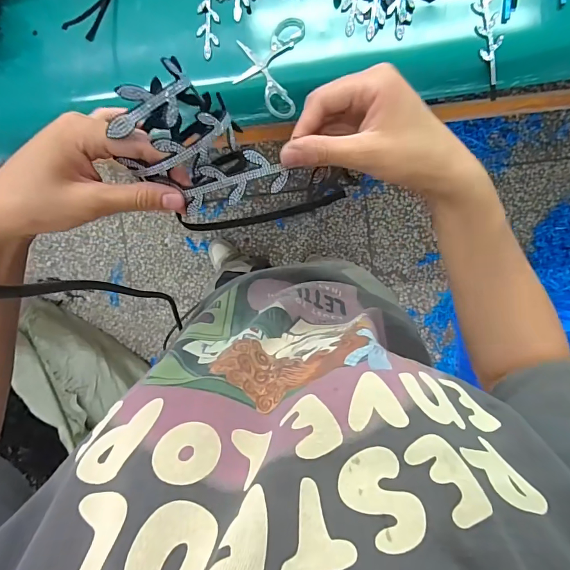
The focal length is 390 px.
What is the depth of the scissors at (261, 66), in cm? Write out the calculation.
Opposite edges: (291, 17), (279, 119)
Real span parallel to the image plane ≈ 14.1 cm
Apparent span = √((291 - 279)² + (119 - 17)²) = 103 px
Depth = focal length × real span / apparent span = 390 × 14.1 / 103 = 53.4 cm
